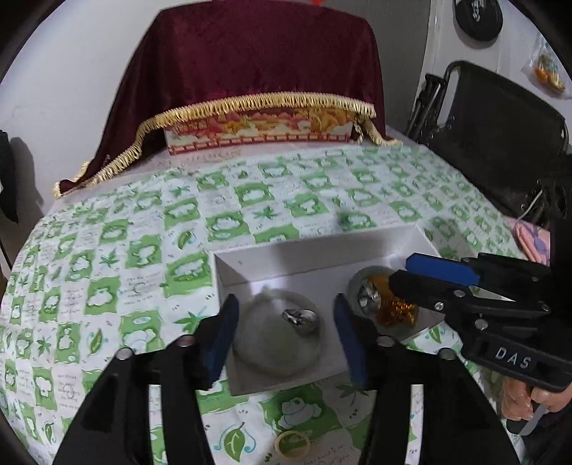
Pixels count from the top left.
Distance of point x=324, y=177 from the lens in meters? Round it. Just the number. 0.31
Depth to point x=346, y=183, please. (Unit: meters) Round it. Just the number. 0.31
Which of point x=286, y=392 or point x=127, y=270 is the shorter distance from the camera? point x=286, y=392
